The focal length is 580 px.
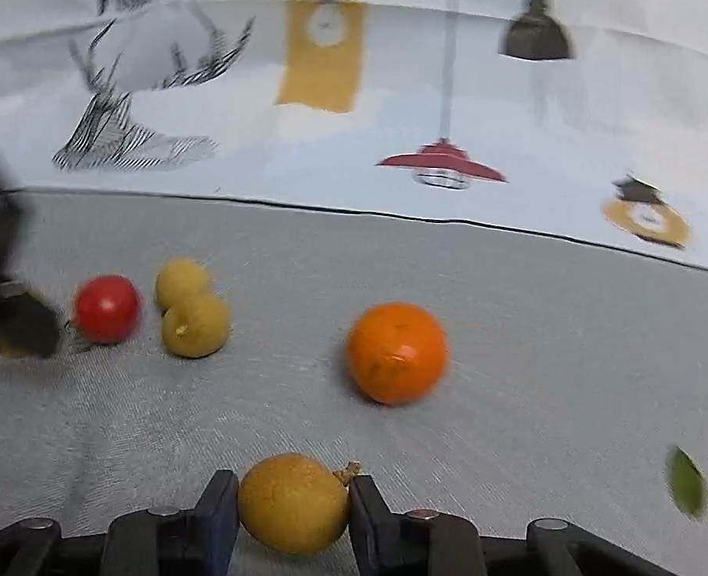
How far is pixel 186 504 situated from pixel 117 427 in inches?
1.86

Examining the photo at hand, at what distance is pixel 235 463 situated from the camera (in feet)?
0.637

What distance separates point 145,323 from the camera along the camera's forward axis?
9.84 inches

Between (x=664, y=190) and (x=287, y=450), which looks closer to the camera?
(x=287, y=450)

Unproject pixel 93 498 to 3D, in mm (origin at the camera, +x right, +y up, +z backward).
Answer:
(-90, -72, -179)

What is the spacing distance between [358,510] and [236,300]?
16.3cm

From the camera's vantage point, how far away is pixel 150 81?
0.435m

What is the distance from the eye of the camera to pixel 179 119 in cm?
40.8

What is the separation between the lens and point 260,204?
1.072 ft

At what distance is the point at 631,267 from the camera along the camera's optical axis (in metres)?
0.294

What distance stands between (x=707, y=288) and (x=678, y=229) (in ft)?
0.185

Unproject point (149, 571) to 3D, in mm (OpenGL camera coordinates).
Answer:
(-29, -40, -72)

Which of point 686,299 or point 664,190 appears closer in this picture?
point 686,299

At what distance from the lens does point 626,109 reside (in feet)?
1.320

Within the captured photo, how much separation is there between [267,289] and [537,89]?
0.906ft

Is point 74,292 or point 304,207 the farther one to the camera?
point 304,207

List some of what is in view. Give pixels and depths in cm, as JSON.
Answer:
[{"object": "tan fruit", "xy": [293, 504], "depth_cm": 11.9}]

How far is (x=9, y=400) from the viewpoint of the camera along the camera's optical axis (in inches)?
8.33
